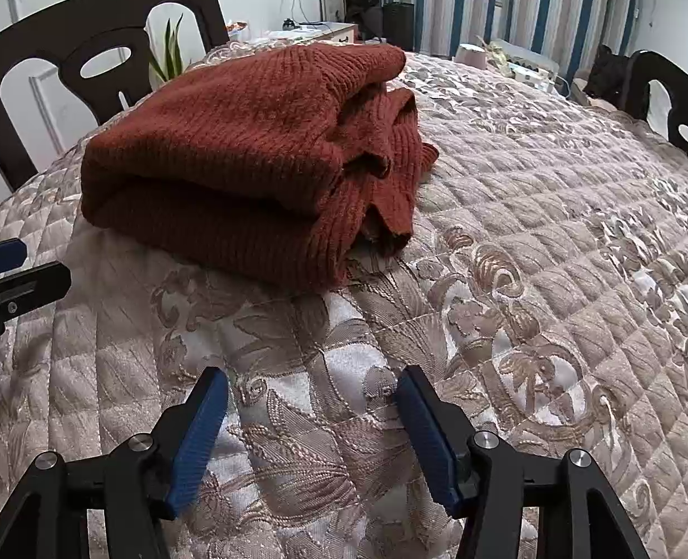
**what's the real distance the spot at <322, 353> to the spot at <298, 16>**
Straight line: 297.4 centimetres.

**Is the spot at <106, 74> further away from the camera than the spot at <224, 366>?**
Yep.

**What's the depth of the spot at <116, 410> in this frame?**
Roughly 10.7 centimetres from the viewpoint.

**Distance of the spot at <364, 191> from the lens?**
Depth: 14.1 centimetres.

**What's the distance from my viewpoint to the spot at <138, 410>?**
Maybe 10.9 centimetres.

